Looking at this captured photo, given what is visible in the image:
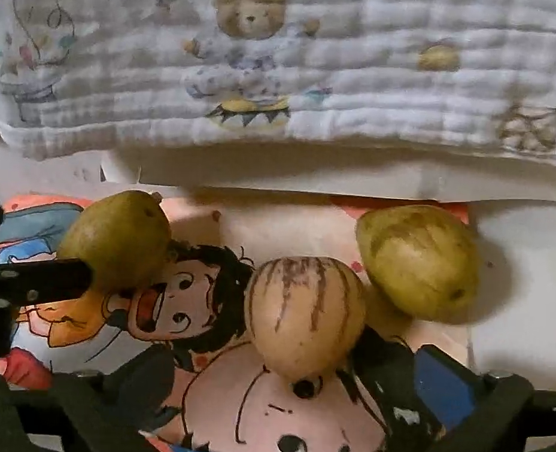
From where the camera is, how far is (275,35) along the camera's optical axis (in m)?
0.176

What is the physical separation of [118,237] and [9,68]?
10.6 cm

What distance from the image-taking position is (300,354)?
17.2cm

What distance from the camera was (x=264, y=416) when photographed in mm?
183

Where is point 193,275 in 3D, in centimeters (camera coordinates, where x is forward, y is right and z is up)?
(26.0, -5.0, -2.9)

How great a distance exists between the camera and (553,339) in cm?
18.1

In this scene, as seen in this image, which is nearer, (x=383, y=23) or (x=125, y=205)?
(x=383, y=23)

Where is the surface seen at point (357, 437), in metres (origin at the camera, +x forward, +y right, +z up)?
(0.168, 0.032, -0.087)

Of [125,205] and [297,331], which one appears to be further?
[125,205]

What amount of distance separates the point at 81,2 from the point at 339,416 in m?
0.210

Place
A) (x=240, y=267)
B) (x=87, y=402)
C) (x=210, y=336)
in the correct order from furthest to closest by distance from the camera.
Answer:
(x=240, y=267)
(x=210, y=336)
(x=87, y=402)

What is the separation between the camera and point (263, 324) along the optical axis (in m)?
0.178

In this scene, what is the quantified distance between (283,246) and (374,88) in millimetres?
112

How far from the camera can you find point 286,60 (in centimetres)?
18.3

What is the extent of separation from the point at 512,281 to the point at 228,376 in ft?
0.505

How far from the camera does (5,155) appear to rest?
0.323 metres

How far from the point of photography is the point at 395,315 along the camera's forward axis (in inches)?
8.37

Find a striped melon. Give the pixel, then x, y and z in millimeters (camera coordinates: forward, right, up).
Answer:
[305, 315], at (172, 11, -35)
